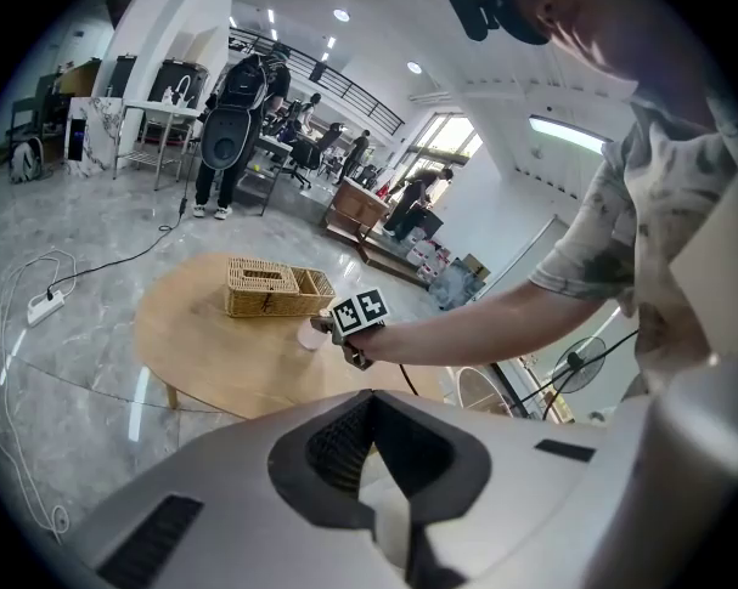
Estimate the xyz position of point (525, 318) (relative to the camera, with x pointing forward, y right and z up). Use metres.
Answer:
(0.194, 0.203, -0.031)

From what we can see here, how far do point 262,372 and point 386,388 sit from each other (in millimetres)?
368

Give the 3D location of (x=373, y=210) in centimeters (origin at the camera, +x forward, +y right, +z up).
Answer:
(238.6, 6.6, 115.0)

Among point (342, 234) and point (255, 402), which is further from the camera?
point (342, 234)

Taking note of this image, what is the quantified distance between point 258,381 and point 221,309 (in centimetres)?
21.7

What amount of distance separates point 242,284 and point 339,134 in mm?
3158

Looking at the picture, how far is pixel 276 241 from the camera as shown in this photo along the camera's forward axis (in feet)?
5.576

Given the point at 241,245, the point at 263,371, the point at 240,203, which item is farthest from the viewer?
the point at 240,203

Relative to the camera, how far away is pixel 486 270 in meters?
3.066

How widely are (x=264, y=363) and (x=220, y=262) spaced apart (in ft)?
1.217

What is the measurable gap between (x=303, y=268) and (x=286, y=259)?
115.9cm

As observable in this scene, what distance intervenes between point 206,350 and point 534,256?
407.5cm

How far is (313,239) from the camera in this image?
2186 mm

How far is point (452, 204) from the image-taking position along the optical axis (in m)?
3.845

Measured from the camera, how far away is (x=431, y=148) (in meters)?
5.029

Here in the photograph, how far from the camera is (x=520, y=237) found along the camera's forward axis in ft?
8.873

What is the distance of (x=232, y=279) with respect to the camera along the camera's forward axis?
36.4 cm

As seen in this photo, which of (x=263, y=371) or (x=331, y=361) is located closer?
(x=263, y=371)

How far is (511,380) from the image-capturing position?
2.444 m

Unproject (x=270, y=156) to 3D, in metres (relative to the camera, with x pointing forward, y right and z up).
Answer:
(1.711, -1.154, 1.633)

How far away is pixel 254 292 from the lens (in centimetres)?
38.7

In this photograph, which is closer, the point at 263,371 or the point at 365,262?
the point at 263,371

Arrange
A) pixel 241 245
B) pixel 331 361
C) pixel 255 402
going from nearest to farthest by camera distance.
pixel 255 402, pixel 331 361, pixel 241 245
